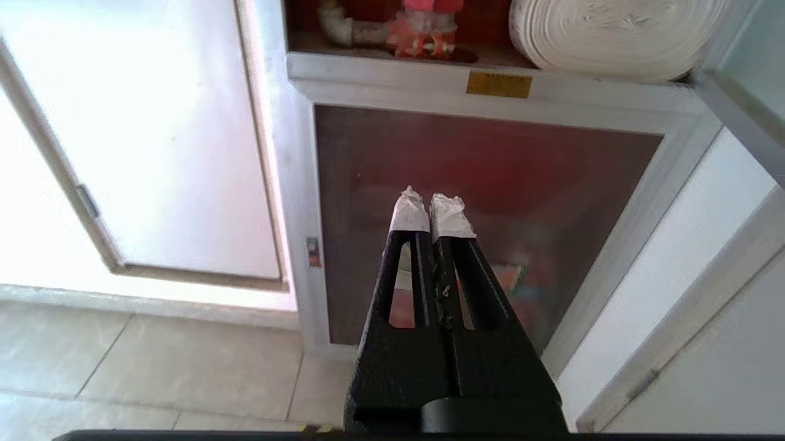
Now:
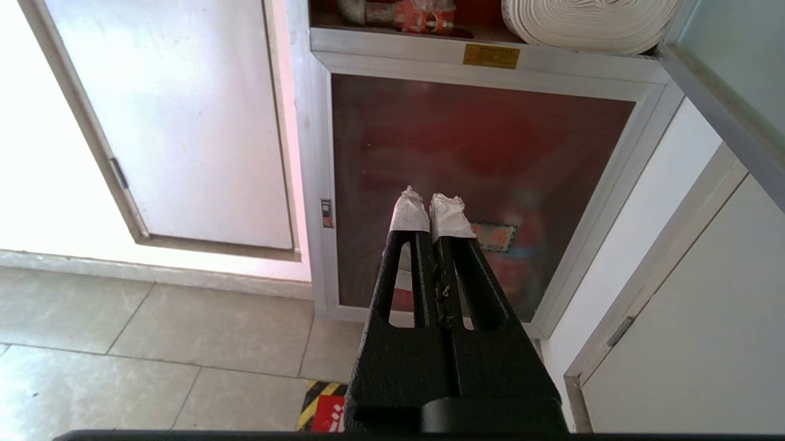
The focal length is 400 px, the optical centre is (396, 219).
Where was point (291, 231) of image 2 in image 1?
[277, 260]
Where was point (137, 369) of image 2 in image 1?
[110, 414]
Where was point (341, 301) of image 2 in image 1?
[332, 339]
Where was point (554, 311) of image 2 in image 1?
[564, 350]
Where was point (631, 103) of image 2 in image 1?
[659, 136]
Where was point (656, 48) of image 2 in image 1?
[690, 74]
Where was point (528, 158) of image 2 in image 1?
[539, 195]
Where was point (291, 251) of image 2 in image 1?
[279, 280]
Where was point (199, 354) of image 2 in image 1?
[179, 396]
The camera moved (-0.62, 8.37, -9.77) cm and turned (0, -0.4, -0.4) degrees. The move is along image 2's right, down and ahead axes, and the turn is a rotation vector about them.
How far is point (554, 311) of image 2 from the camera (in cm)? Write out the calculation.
In image 1: (564, 350)
Lens distortion: small
Without the rotation = (564, 350) rotated by (0, 0.4, 0.4) degrees = (566, 352)
Shift in y = 352 - 311 = 41 px
Pixels from centre = 352 - 219 = 133 px
Depth = (focal length * move down - pixels from centre * move ahead) / shift = (400 * 8.37 - 133 * (-9.77)) / 41 = (3348 - (-1299.41)) / 41 = 4647.41 / 41 = 113.4 cm
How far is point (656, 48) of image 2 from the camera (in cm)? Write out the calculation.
In image 1: (690, 74)
Lens distortion: small
Without the rotation = (690, 74) rotated by (0, 0.4, 0.4) degrees = (695, 75)
Shift in x = 695 - 656 = 39 px
Pixels from centre = 695 - 396 = 299 px
Depth = (focal length * move right - pixels from centre * move ahead) / shift = (400 * (-0.62) - 299 * (-9.77)) / 39 = (-248 - (-2921.23)) / 39 = 2673.23 / 39 = 68.5 cm
